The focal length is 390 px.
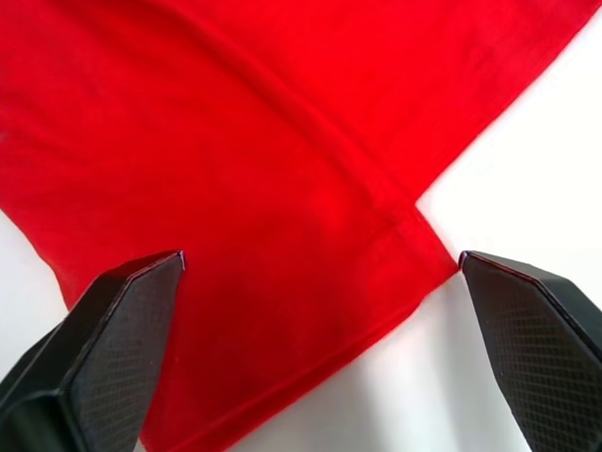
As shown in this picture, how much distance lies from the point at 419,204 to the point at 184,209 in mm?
66

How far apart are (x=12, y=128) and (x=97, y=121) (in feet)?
0.09

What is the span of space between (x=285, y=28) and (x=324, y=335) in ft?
0.32

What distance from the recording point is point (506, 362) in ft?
0.26

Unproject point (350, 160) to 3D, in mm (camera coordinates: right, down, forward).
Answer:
(14, -19, 112)

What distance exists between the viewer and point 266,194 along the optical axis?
11.0 cm

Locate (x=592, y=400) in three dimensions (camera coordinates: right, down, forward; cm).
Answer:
(4.4, 2.6, 5.8)

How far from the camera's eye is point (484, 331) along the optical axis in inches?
3.52

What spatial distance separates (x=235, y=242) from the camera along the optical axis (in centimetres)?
10.5

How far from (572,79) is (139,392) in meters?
0.15

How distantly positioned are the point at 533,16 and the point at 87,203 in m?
0.16

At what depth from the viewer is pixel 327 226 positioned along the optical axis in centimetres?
10.7

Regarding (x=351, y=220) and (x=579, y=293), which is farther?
(x=351, y=220)

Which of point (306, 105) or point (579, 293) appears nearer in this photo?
point (579, 293)

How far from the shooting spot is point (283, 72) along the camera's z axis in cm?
12.1

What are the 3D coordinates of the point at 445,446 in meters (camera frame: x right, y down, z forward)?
(0.035, 0.054, 0.095)

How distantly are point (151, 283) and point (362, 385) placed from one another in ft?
0.19

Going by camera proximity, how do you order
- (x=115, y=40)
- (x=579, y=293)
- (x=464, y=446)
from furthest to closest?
(x=115, y=40) > (x=464, y=446) > (x=579, y=293)

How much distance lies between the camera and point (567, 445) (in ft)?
0.21

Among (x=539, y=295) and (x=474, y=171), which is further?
(x=474, y=171)

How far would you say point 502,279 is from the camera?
0.08 m

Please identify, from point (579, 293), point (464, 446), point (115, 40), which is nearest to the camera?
point (579, 293)

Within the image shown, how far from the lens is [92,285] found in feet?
0.24
